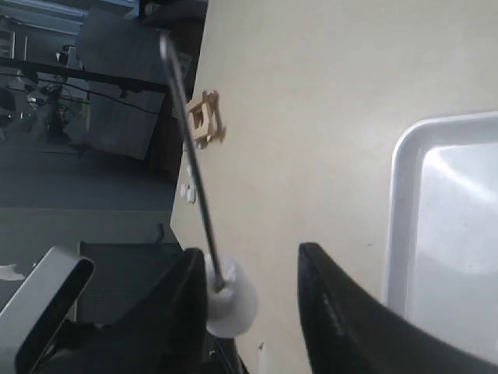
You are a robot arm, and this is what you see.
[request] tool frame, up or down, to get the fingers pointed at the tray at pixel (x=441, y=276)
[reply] Down
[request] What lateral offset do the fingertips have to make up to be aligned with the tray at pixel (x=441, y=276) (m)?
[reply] 0.124 m to the right
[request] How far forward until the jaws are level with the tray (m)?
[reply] Approximately 0.106 m
